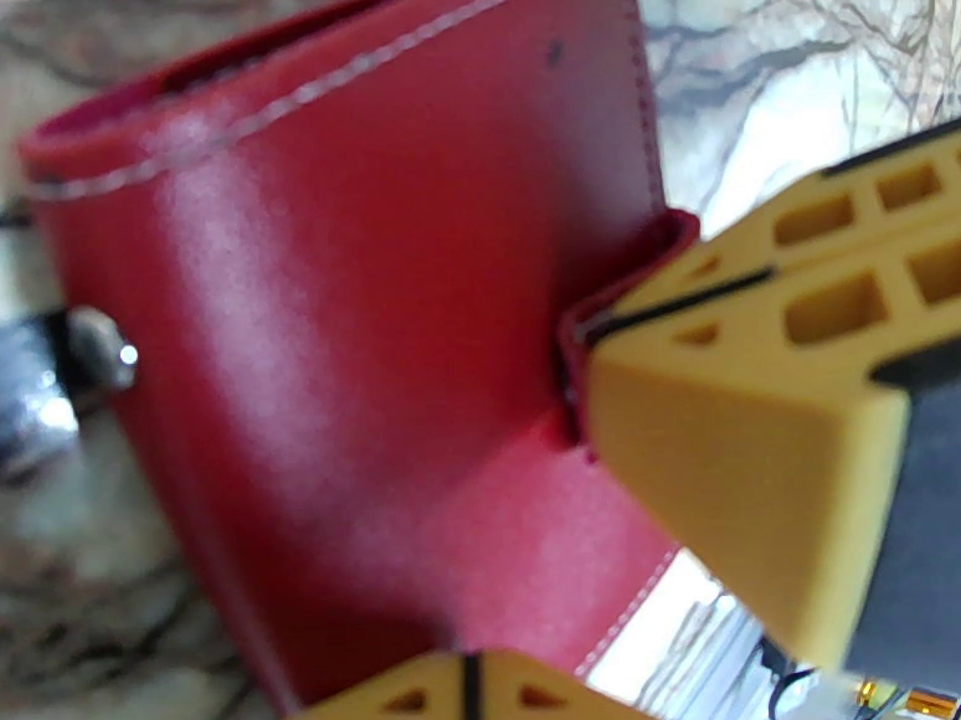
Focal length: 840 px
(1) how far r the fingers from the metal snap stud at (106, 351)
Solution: The Euclidean distance from the gripper fingertips to the metal snap stud at (106, 351) is 5.8 centimeters.
